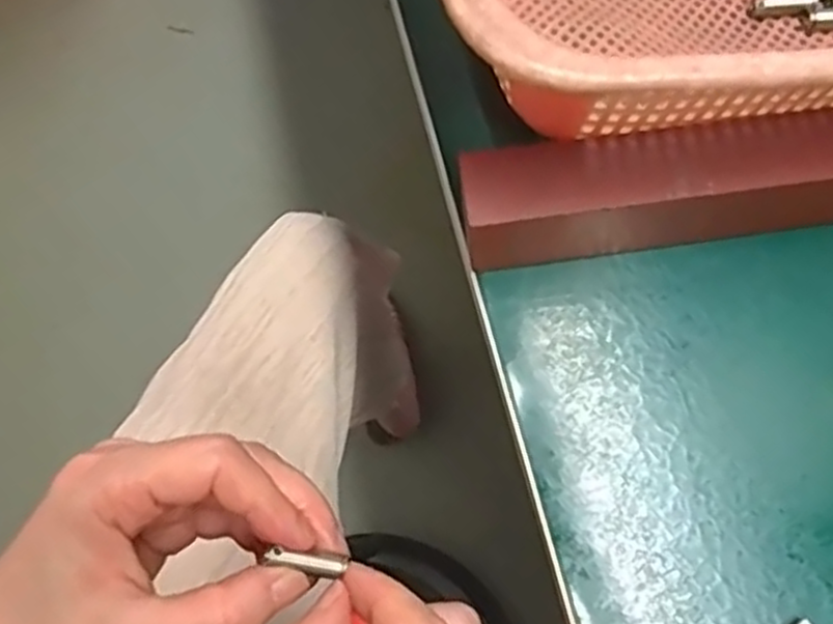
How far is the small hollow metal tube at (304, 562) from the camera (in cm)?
23.5
